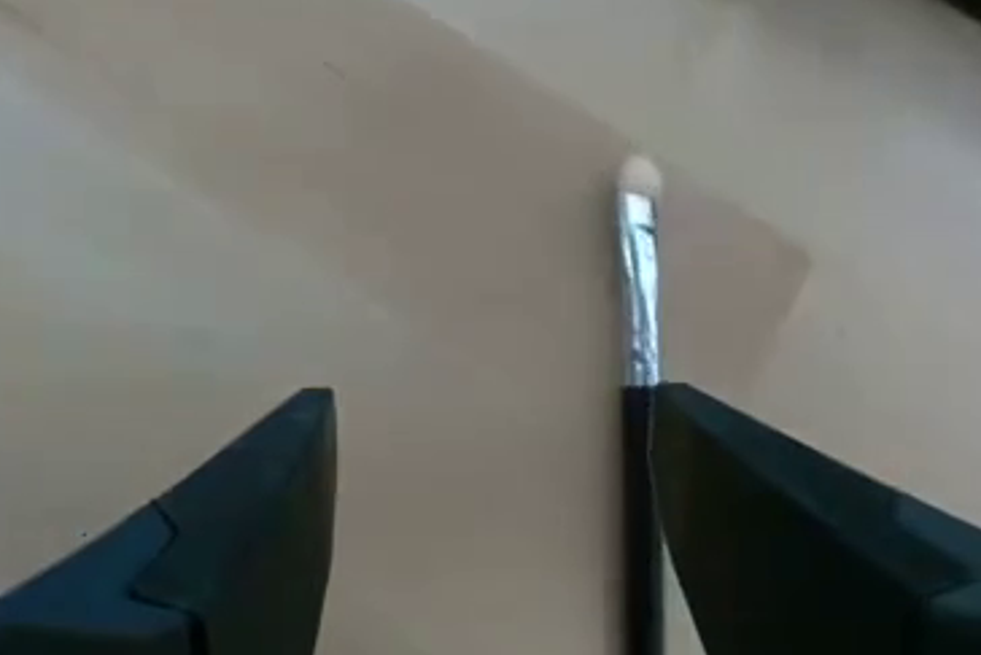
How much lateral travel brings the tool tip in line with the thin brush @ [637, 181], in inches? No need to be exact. right by 1
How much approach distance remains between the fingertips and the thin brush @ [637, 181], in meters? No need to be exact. 0.05
